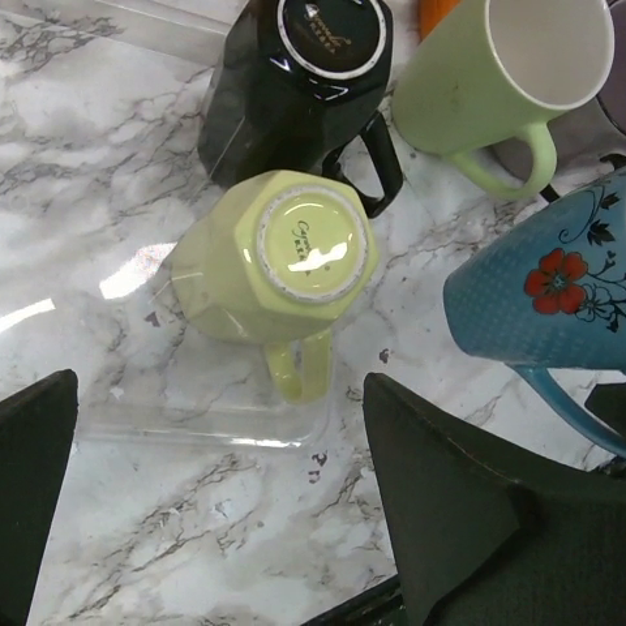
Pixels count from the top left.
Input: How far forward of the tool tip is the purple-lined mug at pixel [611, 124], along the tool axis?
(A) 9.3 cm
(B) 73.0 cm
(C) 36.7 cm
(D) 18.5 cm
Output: (D)
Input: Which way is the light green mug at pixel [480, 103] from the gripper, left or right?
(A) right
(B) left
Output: (A)
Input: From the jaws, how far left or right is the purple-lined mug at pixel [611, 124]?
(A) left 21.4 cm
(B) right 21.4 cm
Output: (B)
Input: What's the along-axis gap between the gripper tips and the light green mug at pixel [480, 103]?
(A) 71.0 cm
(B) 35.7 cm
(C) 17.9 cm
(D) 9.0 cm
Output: (C)
